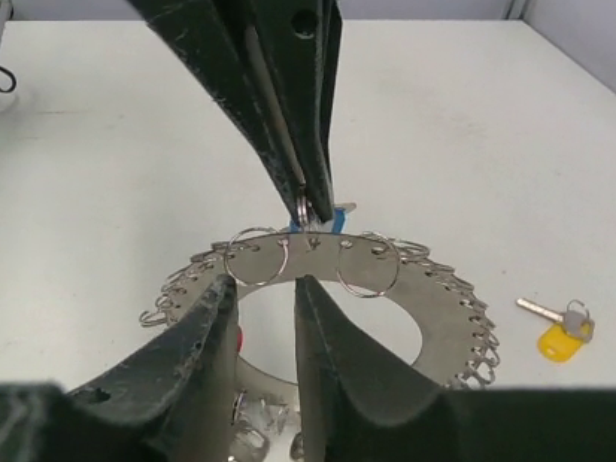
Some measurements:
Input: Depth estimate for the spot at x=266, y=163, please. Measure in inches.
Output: Maybe 7.5 in.
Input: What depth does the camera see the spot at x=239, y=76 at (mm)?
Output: 164 mm, roughly.
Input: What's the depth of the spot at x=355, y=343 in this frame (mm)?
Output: Maybe 99 mm.
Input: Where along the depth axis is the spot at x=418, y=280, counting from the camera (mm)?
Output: Roughly 201 mm from the viewpoint.
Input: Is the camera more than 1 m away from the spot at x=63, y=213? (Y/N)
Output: N
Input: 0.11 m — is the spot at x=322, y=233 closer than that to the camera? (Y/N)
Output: N
